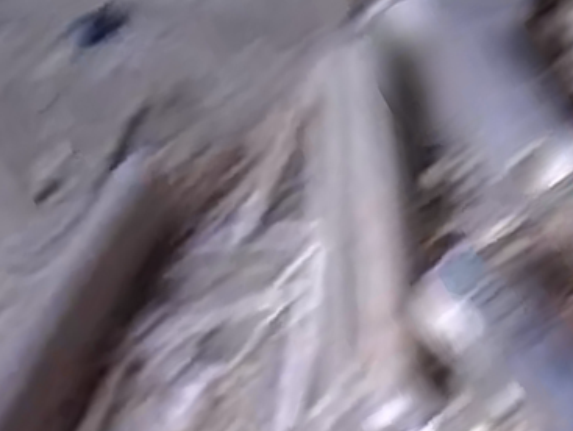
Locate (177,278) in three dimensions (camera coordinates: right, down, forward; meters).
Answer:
(-0.083, 0.049, 0.879)

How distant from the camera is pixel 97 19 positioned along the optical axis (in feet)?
3.650

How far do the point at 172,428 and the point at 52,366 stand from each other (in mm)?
95

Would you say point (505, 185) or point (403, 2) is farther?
point (403, 2)

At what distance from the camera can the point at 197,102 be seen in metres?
1.022

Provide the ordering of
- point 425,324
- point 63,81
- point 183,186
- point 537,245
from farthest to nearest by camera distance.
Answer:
point 63,81 → point 183,186 → point 537,245 → point 425,324

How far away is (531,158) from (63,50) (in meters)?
0.479

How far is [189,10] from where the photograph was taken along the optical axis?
3.604 ft

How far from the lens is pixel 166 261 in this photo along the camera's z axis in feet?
2.934

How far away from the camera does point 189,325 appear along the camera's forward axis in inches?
32.94

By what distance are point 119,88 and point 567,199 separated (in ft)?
1.409

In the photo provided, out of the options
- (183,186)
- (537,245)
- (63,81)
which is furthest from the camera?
(63,81)

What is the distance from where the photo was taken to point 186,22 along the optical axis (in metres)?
1.090

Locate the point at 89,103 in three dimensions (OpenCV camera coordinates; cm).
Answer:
(-17.2, -9.8, 103.8)

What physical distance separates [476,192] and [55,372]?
32.8 centimetres

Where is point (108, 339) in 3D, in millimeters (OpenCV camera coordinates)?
(-128, 90, 835)

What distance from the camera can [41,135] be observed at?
1.024 meters

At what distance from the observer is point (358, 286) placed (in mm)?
760

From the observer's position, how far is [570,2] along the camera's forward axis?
0.999 meters

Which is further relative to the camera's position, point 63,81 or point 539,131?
point 63,81

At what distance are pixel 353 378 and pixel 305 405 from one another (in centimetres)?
5.5

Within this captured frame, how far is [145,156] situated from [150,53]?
173 millimetres

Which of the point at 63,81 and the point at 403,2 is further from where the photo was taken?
the point at 63,81
